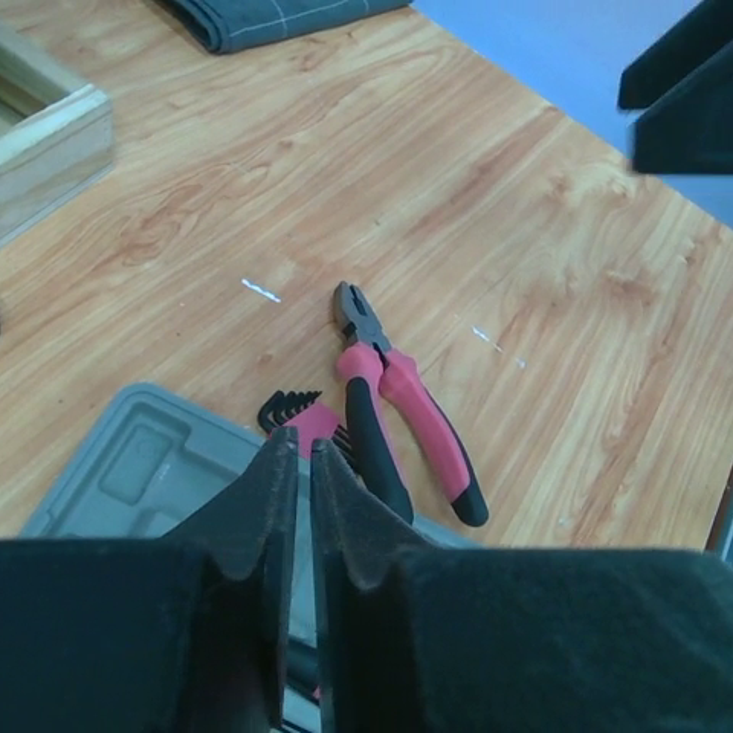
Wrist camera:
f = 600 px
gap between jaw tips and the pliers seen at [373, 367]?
169 millimetres
